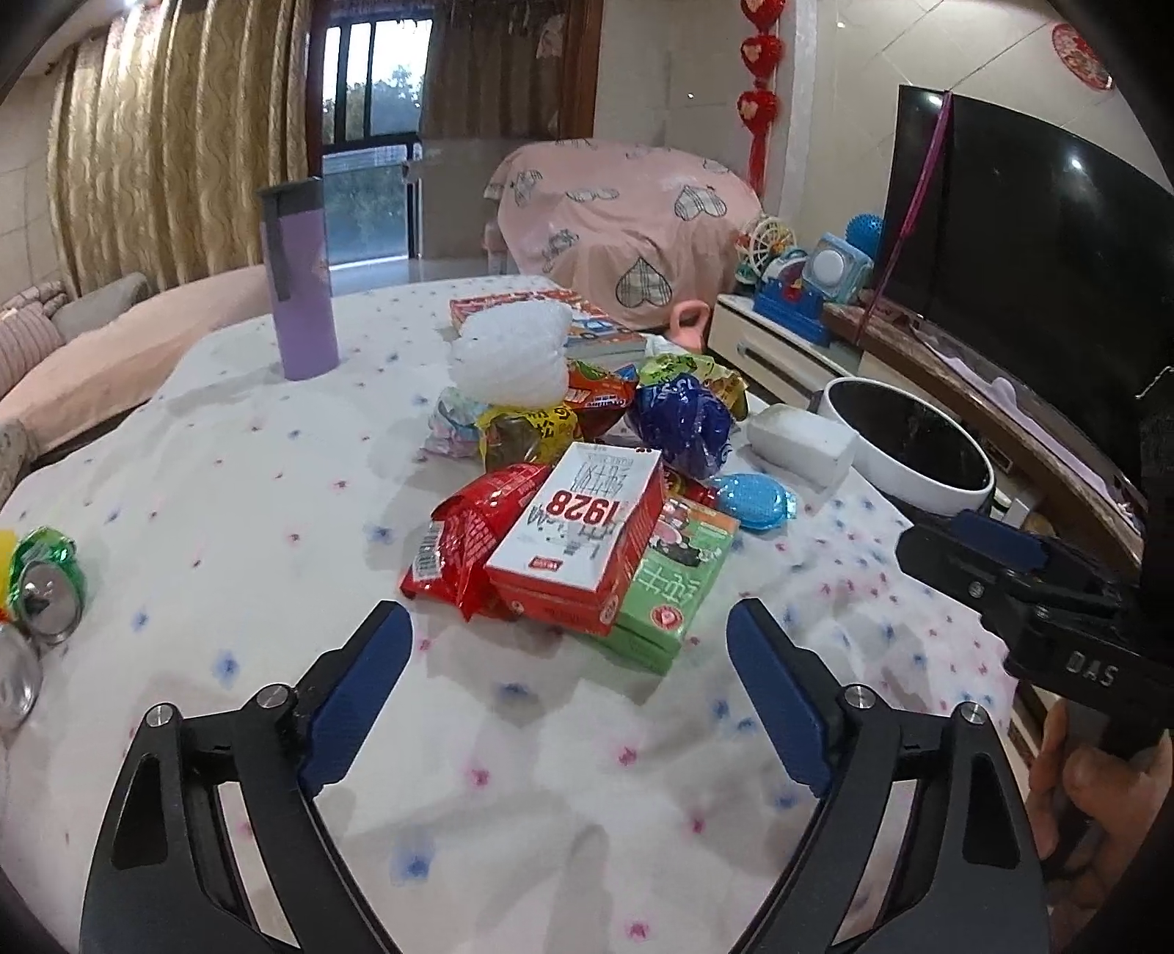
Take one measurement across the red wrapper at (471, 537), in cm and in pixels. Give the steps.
Physical span ≈ 6.3 cm
Endpoints: (454, 606), (489, 473)
Span in the image = √((489 - 454)² + (606 - 473)²) = 138 px
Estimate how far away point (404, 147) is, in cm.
264.5
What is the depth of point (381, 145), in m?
2.581
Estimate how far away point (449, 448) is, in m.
0.291
